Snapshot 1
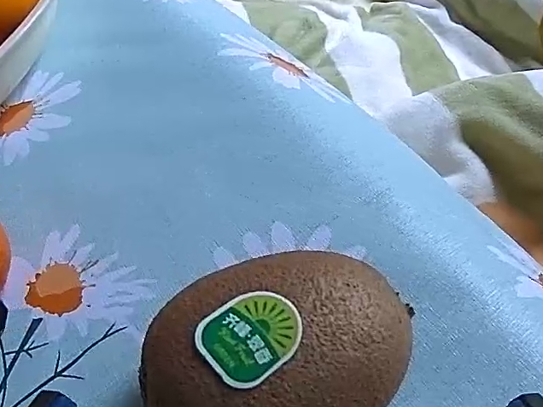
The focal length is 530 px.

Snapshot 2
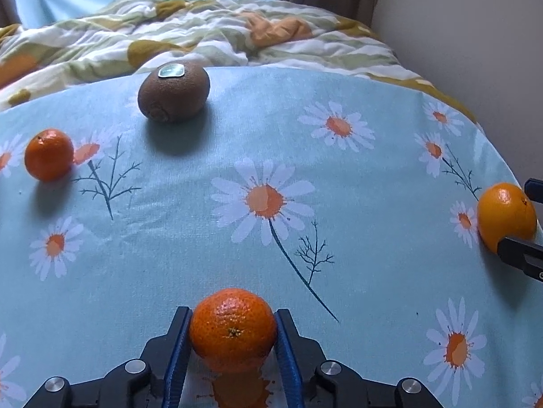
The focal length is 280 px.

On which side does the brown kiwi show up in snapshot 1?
Right

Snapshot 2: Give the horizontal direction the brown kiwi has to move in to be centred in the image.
Right

